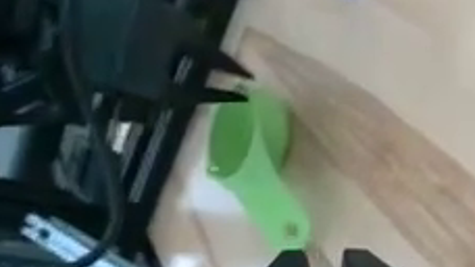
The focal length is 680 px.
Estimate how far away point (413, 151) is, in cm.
34.0
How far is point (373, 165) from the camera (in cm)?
36.4
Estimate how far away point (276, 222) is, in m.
0.404
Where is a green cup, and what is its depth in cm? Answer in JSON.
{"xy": [248, 128], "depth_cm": 44.2}
